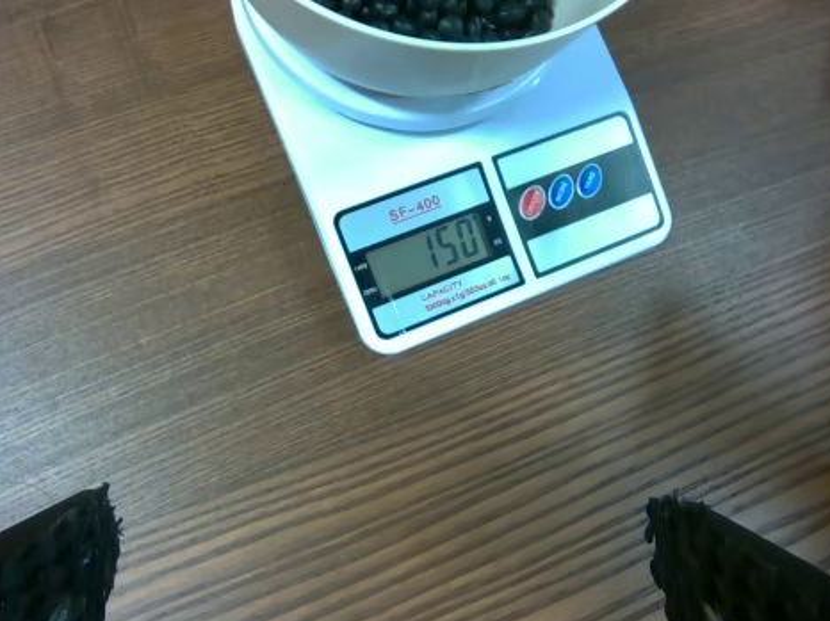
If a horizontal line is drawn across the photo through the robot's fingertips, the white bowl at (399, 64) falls above it.
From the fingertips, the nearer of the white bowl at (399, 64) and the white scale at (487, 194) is the white bowl.
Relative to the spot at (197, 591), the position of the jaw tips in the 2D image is higher.
